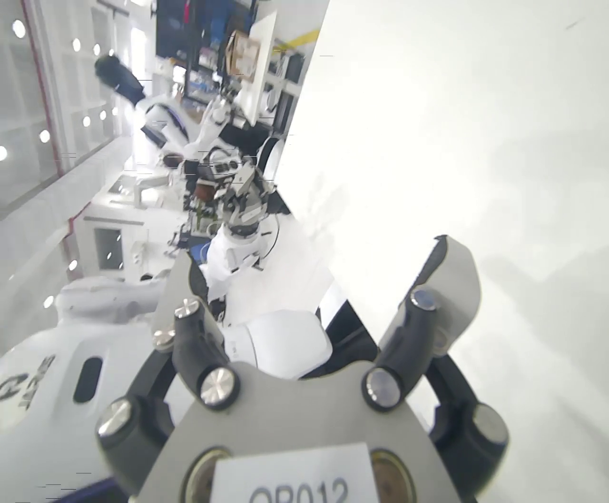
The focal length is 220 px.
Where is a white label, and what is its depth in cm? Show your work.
Position in the image: (295, 477)
Endpoints: (214, 472), (373, 472)
Apparent span = 373 - 214 = 159 px
Physical span ≈ 3.2 cm
Distance from the camera = focal length · physical span / apparent span = 220 · 3.2 / 159 = 4.4 cm
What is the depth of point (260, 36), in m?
1.38
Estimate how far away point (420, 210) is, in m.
0.27
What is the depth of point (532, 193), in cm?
18.1
